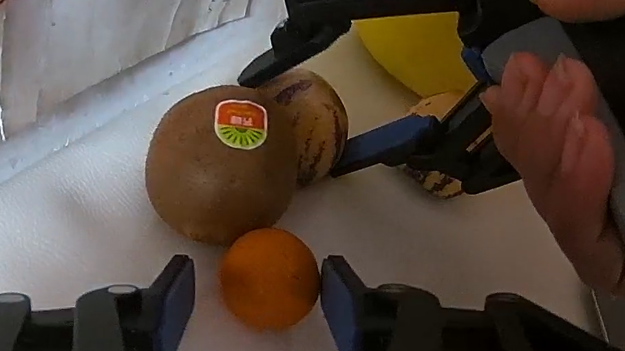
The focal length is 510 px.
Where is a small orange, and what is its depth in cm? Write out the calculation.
Position in the image: (269, 276)
Endpoints: (233, 243), (305, 315)
Size in pixels = sqrt((305 - 233)^2 + (315 - 243)^2) = 102 px
Real size ≈ 3.2 cm
Depth = focal length * real size / size in pixels = 510 * 3.2 / 102 = 16.0 cm
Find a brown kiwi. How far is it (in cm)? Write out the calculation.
Position in the image: (219, 164)
Endpoints: (221, 86), (221, 245)
Size in pixels = 245 - 86 = 159 px
Real size ≈ 5.6 cm
Depth = focal length * real size / size in pixels = 510 * 5.6 / 159 = 18.0 cm
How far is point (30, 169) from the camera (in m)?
0.186
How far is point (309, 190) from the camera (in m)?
0.230
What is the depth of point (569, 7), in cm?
9.8
